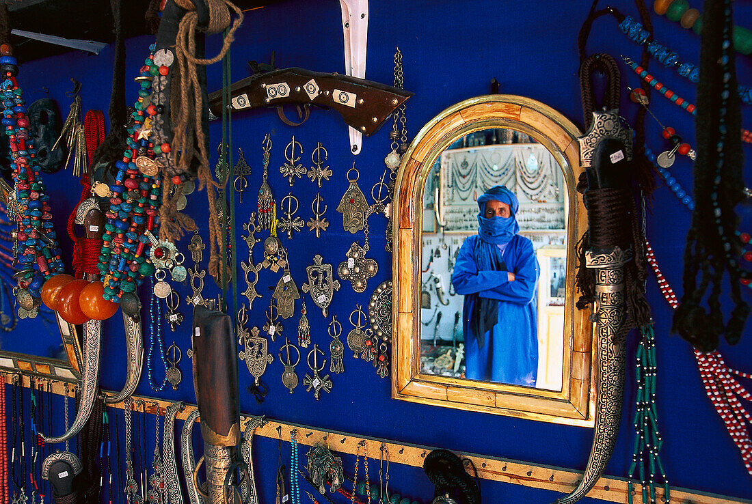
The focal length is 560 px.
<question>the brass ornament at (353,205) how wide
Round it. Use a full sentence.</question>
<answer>The breadth of the brass ornament at (353,205) is about 5 cm.</answer>
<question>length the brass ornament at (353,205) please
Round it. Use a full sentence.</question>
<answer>The estimate for the length of the brass ornament at (353,205) is 12 cm.</answer>
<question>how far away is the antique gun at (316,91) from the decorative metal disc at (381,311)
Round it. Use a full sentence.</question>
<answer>The 3D distance between the decorative metal disc at (381,311) and the antique gun at (316,91) comes to 39 cm.</answer>
